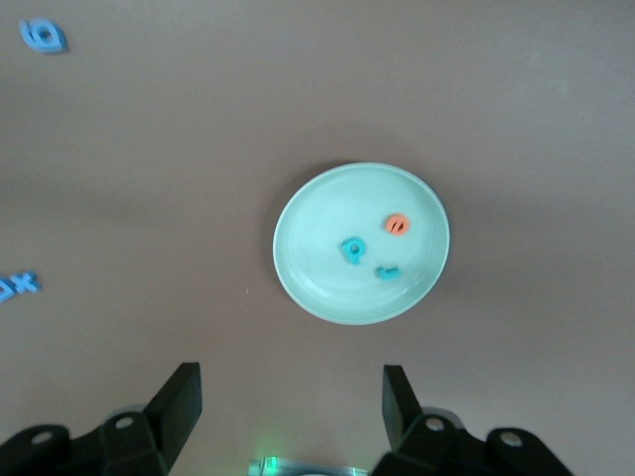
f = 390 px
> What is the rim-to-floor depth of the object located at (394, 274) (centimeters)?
2.1 cm
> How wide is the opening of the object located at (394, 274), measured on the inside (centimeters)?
18.9 cm
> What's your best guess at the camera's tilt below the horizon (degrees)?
67 deg
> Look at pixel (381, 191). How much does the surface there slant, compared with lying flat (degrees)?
5 deg
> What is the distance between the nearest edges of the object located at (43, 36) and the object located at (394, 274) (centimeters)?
25.5 cm
